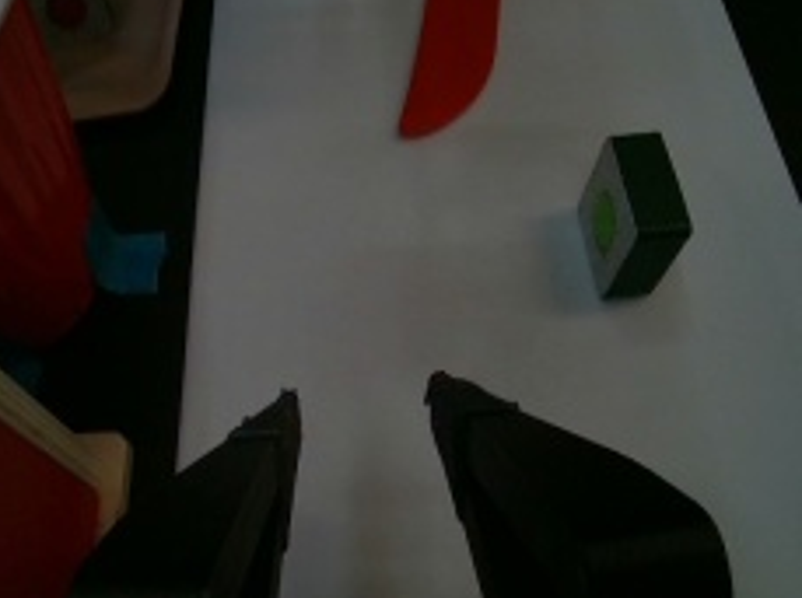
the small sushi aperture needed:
0.034 m
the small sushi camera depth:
0.179 m
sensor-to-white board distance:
0.213 m
